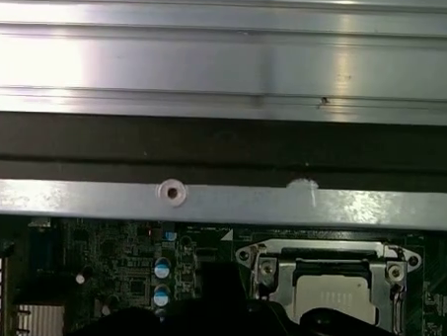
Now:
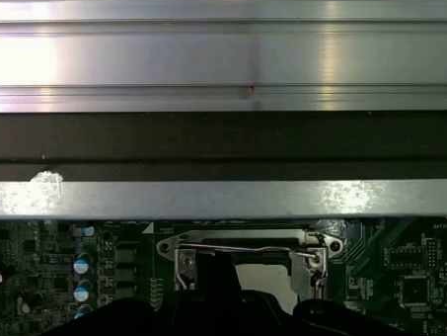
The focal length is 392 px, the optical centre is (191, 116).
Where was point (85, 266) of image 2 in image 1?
[166, 270]
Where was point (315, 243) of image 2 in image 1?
[393, 257]
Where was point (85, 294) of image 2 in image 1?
[165, 298]
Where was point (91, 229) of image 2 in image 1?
[174, 235]
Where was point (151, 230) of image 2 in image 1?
[230, 237]
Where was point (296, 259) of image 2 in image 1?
[376, 272]
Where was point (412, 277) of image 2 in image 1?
out of view
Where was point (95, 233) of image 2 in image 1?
[176, 238]
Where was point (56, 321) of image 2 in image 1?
hidden
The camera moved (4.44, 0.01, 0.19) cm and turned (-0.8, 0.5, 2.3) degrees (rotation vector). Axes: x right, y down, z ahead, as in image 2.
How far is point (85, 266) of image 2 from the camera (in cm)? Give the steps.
In image 1: (166, 270)
Lens distortion: small
Without the rotation = (166, 270) rotated by (0.8, -0.5, -2.3) degrees = (169, 265)
Shift in x = 169 - 85 = 84 px
Pixels from centre = 169 - 191 = -22 px
Depth = (focal length × move right - pixels from centre × move ahead) / shift = (392 × 4.44 - (-22) × 0.19) / 84 = (1740.48 - (-4.18)) / 84 = 1744.66 / 84 = 20.8 cm
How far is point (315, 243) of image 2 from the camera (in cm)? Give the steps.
In image 1: (393, 257)
Lens distortion: small
Without the rotation = (393, 257) rotated by (0.8, -0.5, -2.3) degrees = (393, 242)
Shift in x = 393 - 315 = 78 px
Pixels from centre = 393 - 191 = 202 px
Depth = (focal length × move right - pixels from centre × move ahead) / shift = (392 × 4.44 - 202 × 0.19) / 78 = (1740.48 - 38.38) / 78 = 1702.1 / 78 = 21.8 cm
